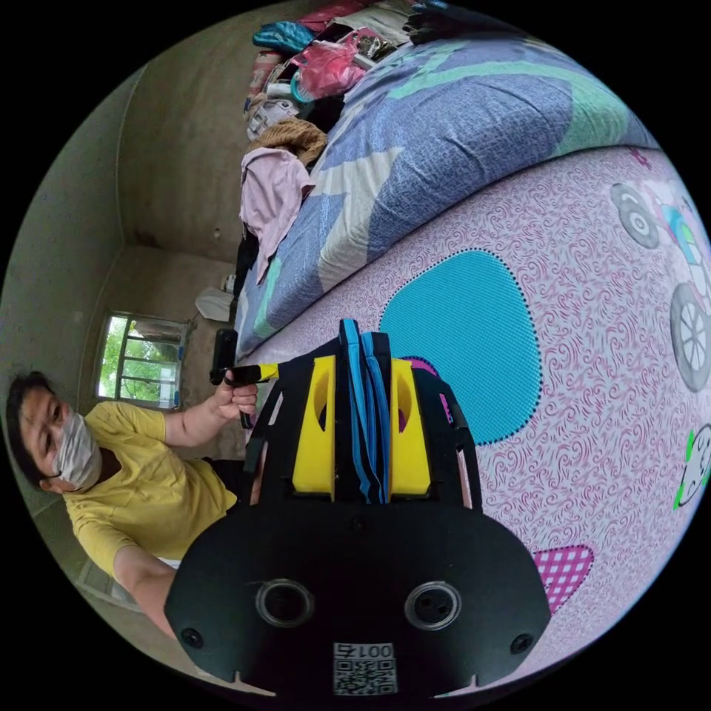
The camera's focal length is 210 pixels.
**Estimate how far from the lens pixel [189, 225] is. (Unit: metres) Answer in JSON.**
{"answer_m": 2.846}

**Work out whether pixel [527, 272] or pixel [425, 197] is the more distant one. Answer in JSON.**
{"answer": "pixel [425, 197]"}

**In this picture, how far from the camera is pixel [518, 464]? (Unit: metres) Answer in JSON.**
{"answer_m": 0.144}

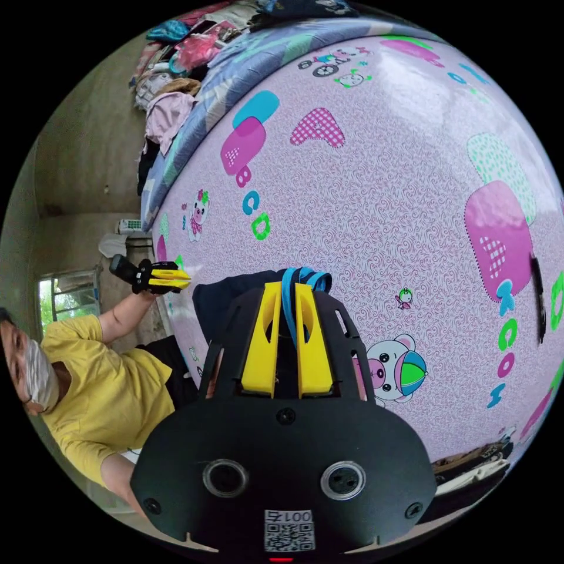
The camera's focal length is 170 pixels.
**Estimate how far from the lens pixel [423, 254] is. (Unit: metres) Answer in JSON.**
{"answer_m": 0.209}

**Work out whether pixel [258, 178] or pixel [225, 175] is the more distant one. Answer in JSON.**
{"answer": "pixel [225, 175]"}

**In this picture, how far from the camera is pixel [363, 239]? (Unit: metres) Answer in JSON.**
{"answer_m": 0.263}

